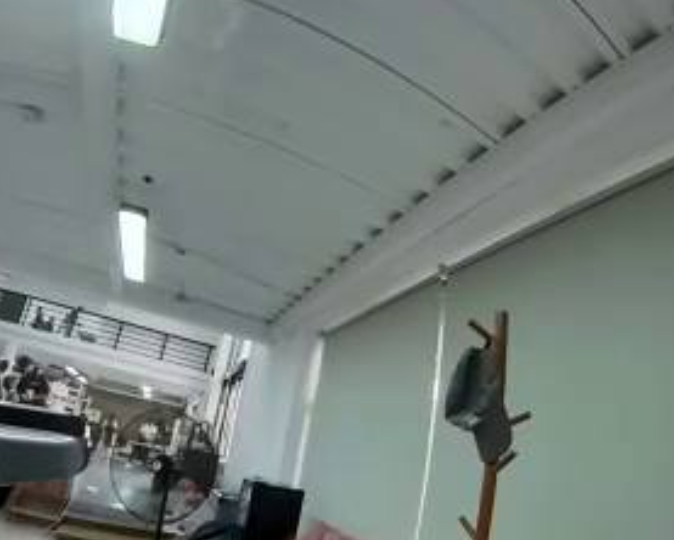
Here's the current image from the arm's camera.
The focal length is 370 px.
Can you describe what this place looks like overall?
It is a large indoor room seen at a tilt, with a white ceiling and bright rectangular lights. A pale green blind covers the right side, with a wooden coat stand holding a grey cap in front of it. On the left are a round fan and a cluttered area stretching back to a railing.

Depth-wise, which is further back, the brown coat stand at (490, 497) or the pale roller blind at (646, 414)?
the pale roller blind

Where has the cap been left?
The cap is hanging on a wooden coat stand in front of the pale green blind.

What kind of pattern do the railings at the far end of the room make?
Dark horizontal bars

